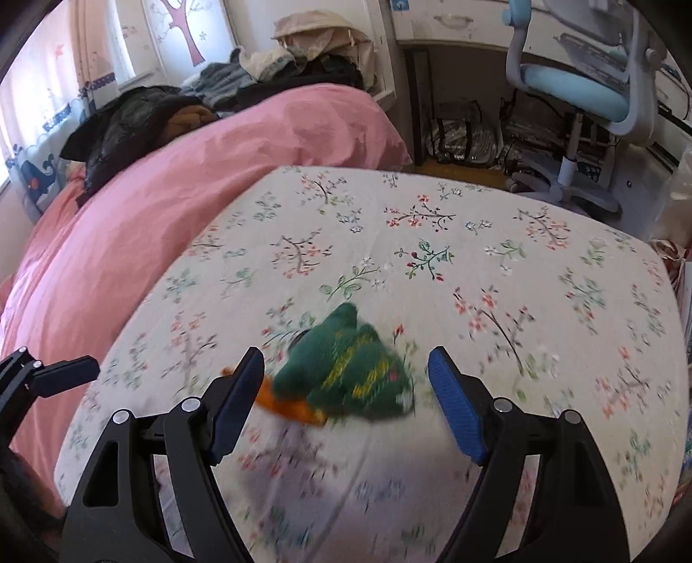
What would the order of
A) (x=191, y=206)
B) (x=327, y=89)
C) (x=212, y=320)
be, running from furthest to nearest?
(x=327, y=89) → (x=191, y=206) → (x=212, y=320)

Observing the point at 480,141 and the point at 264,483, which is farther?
the point at 480,141

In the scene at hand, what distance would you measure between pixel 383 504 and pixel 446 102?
58.31 inches

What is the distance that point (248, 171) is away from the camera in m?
0.304

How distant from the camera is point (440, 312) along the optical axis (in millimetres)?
152

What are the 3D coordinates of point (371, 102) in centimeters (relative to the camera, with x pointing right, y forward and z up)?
(5.6, 46.9, 37.7)

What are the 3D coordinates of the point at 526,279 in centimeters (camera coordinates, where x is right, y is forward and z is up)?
(12.4, 15.2, 0.1)

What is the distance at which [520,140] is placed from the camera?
2.766 feet

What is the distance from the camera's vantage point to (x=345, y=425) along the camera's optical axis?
0.397 feet

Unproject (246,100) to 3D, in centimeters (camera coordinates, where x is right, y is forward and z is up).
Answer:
(-26.3, 56.0, 48.5)

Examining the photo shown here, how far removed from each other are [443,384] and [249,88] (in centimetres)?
78.6

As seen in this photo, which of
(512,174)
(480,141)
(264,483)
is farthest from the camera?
(480,141)

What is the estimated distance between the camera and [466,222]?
19.6 cm

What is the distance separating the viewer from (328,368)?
116 millimetres

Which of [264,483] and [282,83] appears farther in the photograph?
[282,83]

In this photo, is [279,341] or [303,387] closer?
[303,387]

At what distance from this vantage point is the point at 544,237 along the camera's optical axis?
170 mm

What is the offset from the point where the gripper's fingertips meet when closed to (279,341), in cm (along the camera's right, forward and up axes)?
(-4.2, 3.0, -0.1)

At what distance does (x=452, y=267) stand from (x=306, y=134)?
32.9 centimetres

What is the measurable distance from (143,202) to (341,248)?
26.5 centimetres

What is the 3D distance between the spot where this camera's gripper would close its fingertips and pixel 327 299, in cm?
5.2

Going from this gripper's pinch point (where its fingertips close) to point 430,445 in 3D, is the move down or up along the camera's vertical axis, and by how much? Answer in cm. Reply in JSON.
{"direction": "down", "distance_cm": 4.2}

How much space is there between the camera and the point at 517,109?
32.67 inches

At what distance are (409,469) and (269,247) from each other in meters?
0.192

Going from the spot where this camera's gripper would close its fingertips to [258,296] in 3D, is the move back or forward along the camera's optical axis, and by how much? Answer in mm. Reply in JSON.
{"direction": "forward", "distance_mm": 57}

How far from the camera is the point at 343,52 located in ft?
1.980

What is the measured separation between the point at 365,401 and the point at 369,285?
8.3 cm
